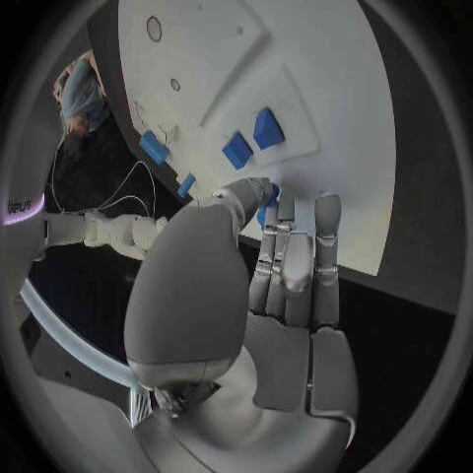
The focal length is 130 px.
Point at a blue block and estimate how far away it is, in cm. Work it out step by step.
Pixel: (268, 132)
Edges: (258, 115), (273, 145)
Size in the image = √((273 - 258)² + (145 - 115)²) = 34 px
True size ≈ 2.0 cm
Distance from the camera = focal length · true size / size in the image = 130 · 2.0 / 34 = 7.6 cm
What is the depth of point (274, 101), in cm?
6.7
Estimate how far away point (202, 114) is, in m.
0.109
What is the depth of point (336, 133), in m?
0.064
